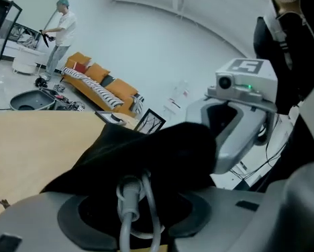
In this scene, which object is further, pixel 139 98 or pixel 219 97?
pixel 139 98

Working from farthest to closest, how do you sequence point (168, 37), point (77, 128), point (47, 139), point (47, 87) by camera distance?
1. point (168, 37)
2. point (47, 87)
3. point (77, 128)
4. point (47, 139)

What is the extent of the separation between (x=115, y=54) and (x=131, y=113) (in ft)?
5.167

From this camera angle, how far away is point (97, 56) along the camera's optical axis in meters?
1.891

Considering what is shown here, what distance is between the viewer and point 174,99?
1.757 meters

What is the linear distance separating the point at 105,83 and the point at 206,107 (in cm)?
223.0

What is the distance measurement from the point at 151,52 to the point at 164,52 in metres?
0.268

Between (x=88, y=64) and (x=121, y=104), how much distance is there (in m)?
1.773

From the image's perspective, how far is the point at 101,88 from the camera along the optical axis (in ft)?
4.711

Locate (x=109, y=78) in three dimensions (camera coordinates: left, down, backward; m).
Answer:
(0.971, -1.027, -1.853)

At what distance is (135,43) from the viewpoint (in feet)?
5.927

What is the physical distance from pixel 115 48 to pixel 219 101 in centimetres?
263.4

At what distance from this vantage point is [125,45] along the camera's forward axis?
182.5cm

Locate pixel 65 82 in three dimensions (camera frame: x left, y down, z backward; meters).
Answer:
(1.932, -0.981, -1.533)

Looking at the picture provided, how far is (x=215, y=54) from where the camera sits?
1704mm

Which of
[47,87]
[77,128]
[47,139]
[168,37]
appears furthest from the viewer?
[168,37]

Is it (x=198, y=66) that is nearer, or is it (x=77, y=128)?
(x=77, y=128)

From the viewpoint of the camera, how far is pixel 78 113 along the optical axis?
11.46 inches

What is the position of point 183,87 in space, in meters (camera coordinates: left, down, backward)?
(-0.483, -0.671, -1.761)

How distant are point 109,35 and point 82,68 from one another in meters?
1.115

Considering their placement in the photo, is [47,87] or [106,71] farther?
[106,71]

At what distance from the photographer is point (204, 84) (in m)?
1.756

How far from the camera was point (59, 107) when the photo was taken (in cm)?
75.2
